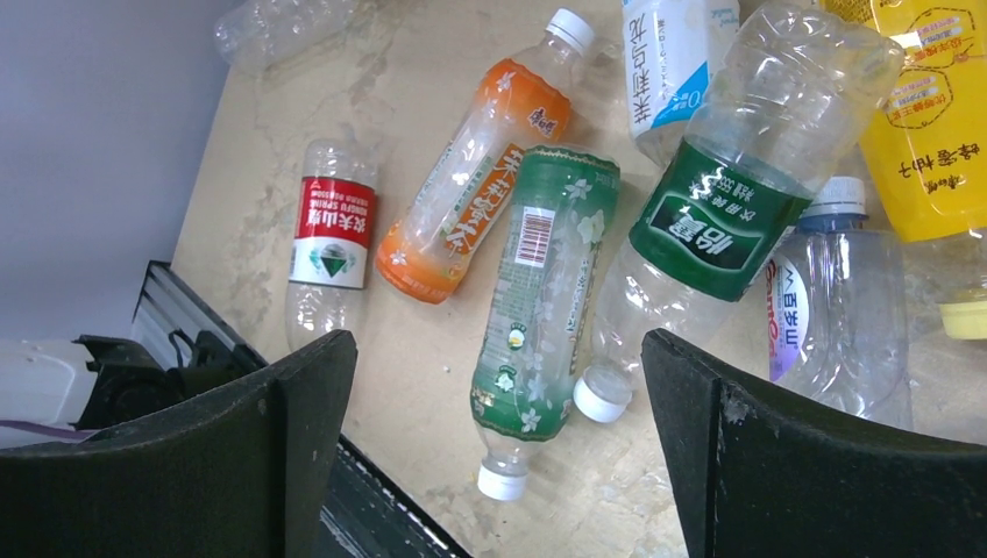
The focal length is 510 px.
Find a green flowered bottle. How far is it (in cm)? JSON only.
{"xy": [542, 291], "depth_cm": 29.2}
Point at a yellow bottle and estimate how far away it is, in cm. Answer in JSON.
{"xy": [931, 105], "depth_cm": 20.1}
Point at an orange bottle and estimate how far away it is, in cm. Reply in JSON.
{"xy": [489, 174], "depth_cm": 33.3}
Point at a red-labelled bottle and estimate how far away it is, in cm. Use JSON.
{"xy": [329, 238], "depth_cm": 41.7}
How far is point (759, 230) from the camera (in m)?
0.213
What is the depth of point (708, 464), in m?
0.104
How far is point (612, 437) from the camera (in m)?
0.320
